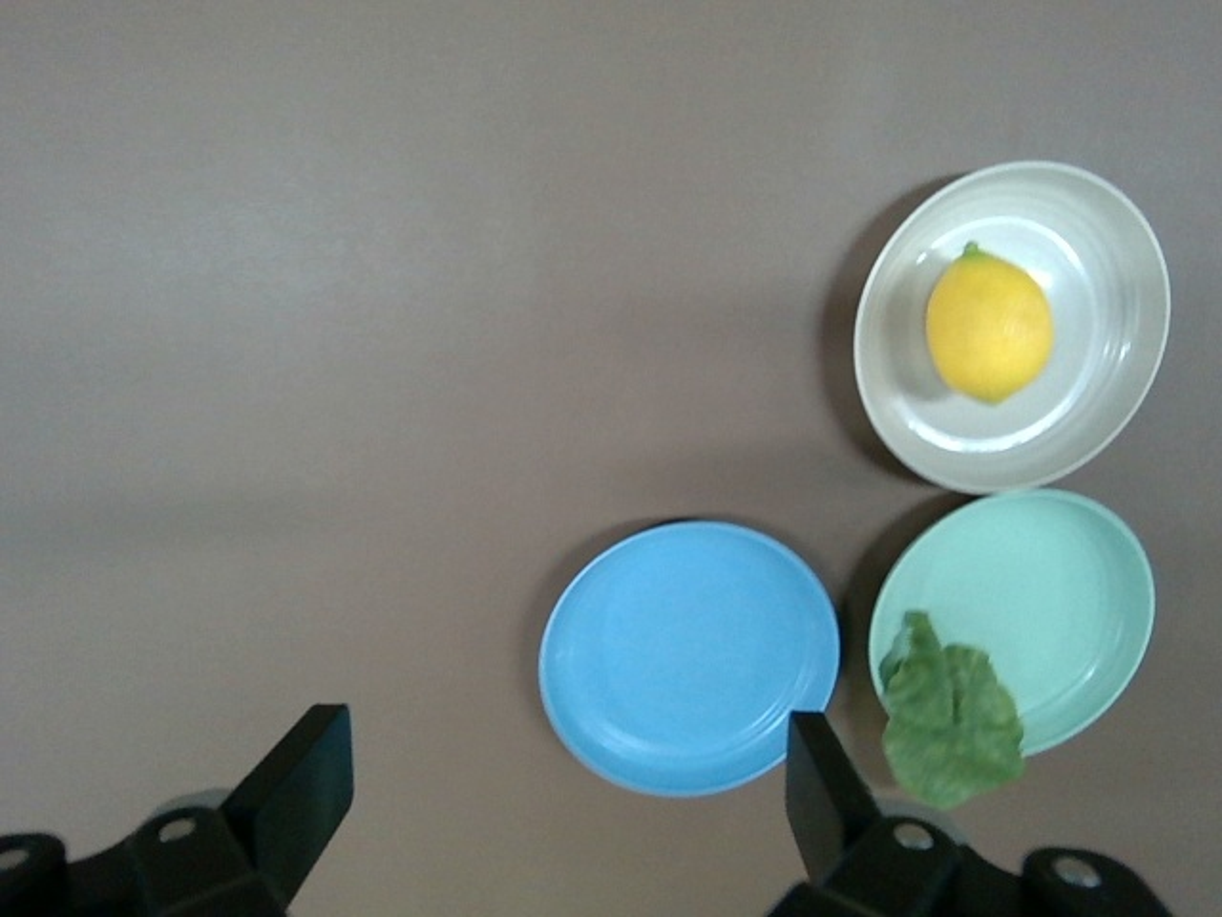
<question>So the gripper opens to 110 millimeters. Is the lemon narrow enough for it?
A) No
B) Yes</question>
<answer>B) Yes</answer>
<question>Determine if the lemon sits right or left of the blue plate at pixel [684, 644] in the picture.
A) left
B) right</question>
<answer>B) right</answer>
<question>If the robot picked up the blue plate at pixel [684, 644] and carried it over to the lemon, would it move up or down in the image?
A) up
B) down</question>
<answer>A) up</answer>
